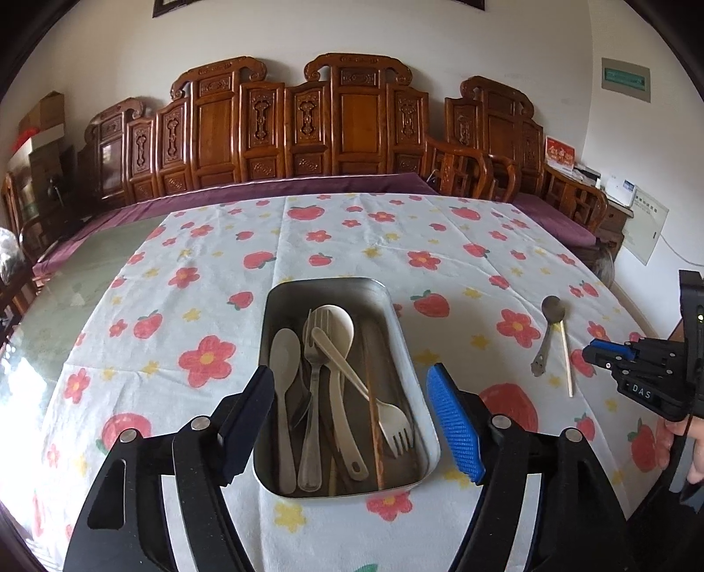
Please identify which of the surface at 516,176 and the tray @ 394,326 is nearest the camera.
tray @ 394,326
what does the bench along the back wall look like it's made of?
It looks like carved, polished brown wood.
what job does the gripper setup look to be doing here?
It looks like sorting or picking up utensils on a table.
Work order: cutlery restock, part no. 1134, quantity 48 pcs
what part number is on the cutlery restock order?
part no. 1134
Find the distance between the surface at 219,467 and the camera. Answer in centimetres. Digits only.
6.0
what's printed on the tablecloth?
strawberries, flowers and small yellow stars
